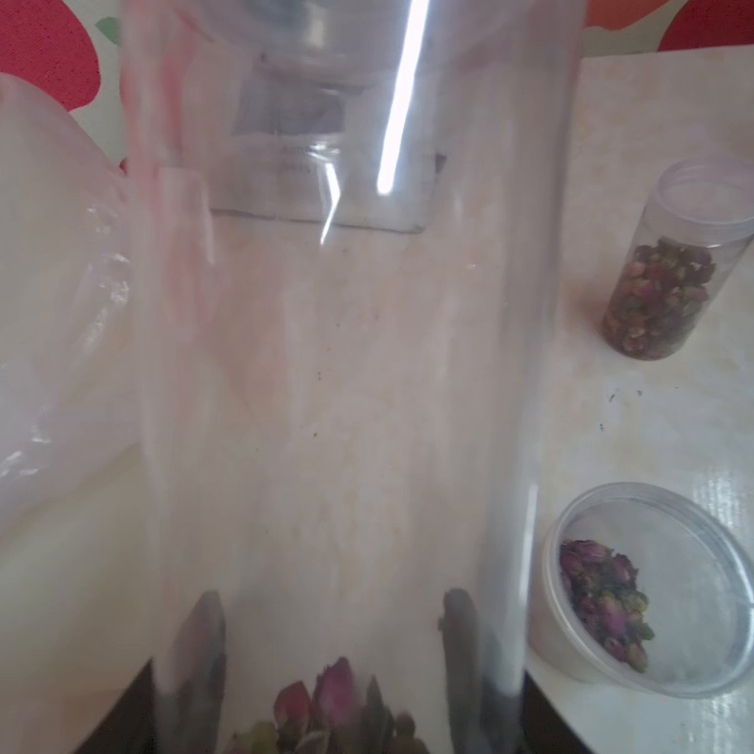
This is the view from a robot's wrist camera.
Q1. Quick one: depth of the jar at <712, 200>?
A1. about 22.8 cm

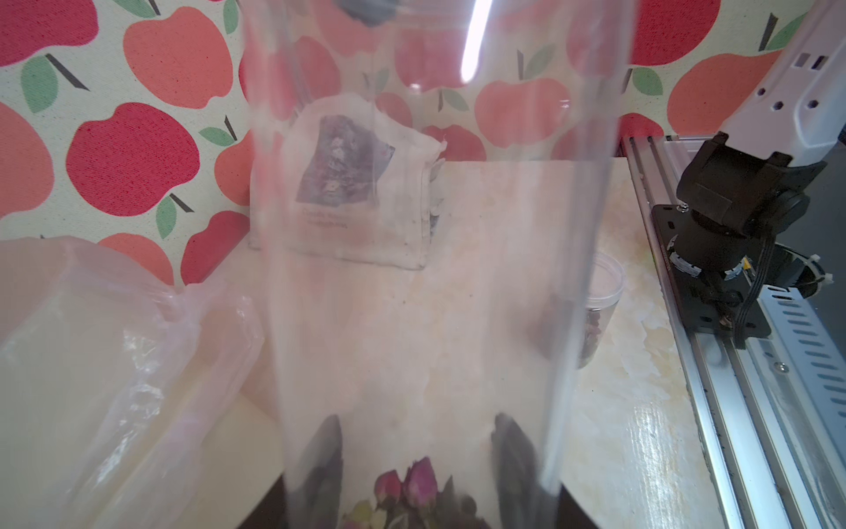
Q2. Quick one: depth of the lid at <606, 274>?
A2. about 25.3 cm

